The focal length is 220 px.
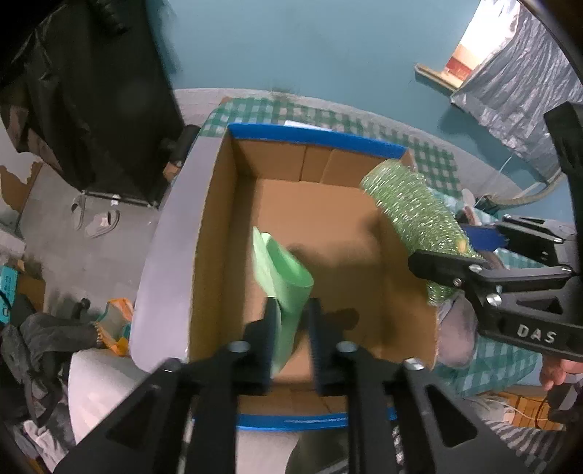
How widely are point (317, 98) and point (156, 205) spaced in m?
0.949

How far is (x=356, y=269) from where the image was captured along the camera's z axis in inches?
11.90

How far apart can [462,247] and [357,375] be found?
0.372ft

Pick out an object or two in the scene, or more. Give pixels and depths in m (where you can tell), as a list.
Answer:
- smooth light green cloth (284, 270)
- dark hanging cover (87, 95)
- open cardboard box (219, 204): 0.240 m

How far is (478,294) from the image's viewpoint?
8.0 cm

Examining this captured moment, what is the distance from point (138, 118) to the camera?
641 millimetres

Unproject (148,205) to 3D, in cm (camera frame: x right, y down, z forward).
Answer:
(-76.6, -21.5, 101.9)

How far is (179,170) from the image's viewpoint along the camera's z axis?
987 millimetres

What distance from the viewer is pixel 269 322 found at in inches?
3.96

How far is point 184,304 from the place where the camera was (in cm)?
26.3

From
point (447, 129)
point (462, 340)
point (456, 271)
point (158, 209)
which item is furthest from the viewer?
point (158, 209)

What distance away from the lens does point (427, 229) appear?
135 mm

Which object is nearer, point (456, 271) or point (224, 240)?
point (456, 271)

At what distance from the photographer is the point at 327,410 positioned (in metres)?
0.181

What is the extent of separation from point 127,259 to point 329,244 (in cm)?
112.8

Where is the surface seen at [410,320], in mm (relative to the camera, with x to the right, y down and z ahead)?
(138, 85, 219)

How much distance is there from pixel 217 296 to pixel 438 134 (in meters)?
1.121

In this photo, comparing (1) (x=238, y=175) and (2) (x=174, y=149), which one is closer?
(1) (x=238, y=175)
